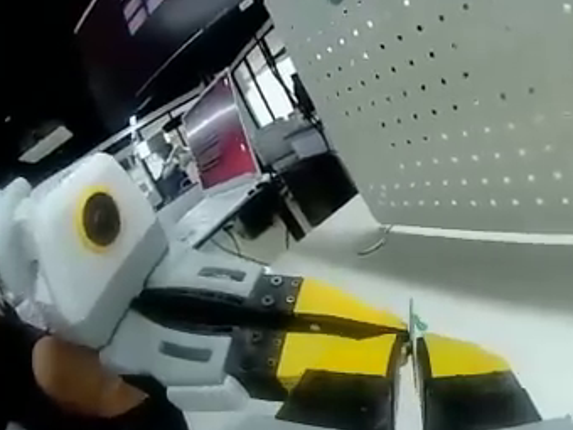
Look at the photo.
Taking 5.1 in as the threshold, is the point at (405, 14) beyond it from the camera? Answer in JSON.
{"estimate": true}

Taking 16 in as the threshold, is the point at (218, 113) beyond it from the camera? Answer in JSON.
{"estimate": true}

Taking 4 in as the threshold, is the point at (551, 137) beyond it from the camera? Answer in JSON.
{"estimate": true}

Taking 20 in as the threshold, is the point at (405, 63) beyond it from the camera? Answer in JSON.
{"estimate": false}

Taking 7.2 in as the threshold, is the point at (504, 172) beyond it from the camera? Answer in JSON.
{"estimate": true}

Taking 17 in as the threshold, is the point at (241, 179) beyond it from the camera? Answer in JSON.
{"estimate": true}

